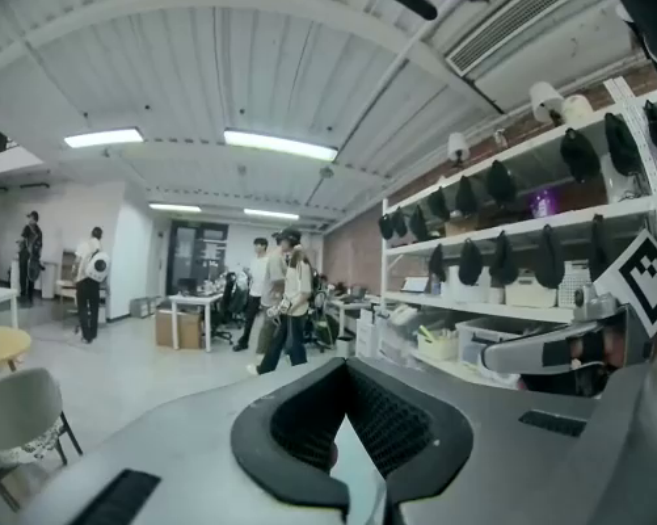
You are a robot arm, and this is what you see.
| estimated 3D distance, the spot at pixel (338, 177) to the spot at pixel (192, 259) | 4.3 metres |
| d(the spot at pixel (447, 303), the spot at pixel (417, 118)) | 1.9 metres |
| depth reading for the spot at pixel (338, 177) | 3.2 metres |
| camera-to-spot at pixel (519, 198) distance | 1.1 metres |
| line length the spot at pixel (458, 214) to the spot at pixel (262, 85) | 2.0 metres |
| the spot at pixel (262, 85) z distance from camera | 1.5 metres |
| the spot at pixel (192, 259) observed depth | 4.7 metres |
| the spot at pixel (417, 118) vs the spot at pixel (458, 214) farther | The spot at pixel (417, 118) |
